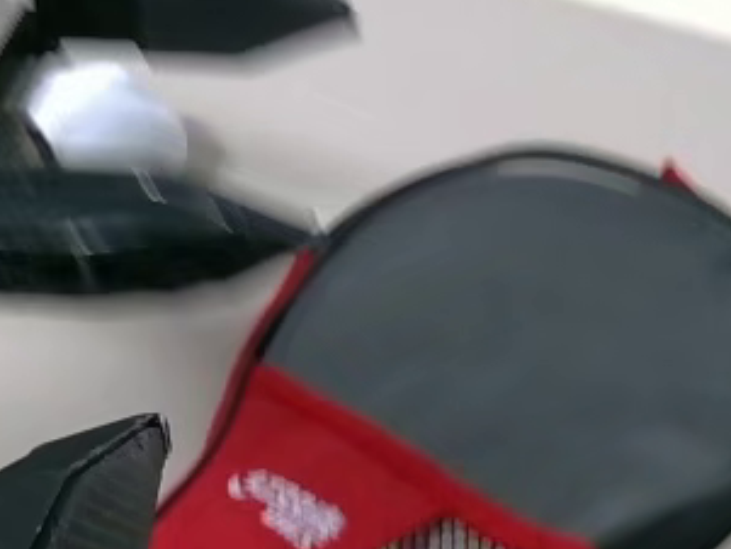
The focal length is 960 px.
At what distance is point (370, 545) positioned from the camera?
25.2 cm

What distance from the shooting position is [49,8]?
0.242 m

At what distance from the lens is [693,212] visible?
341mm

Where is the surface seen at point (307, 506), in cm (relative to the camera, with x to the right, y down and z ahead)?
(-1.6, 6.5, 26.2)

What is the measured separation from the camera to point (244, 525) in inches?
10.21

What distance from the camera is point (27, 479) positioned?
7.8 cm

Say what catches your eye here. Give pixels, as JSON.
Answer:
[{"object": "white pom-pom", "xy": [103, 110]}]

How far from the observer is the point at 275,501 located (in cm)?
26.4

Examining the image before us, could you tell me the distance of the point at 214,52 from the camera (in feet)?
0.832

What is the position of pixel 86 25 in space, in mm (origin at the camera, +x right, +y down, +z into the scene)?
(-69, -62, 246)

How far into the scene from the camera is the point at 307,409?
0.286 metres
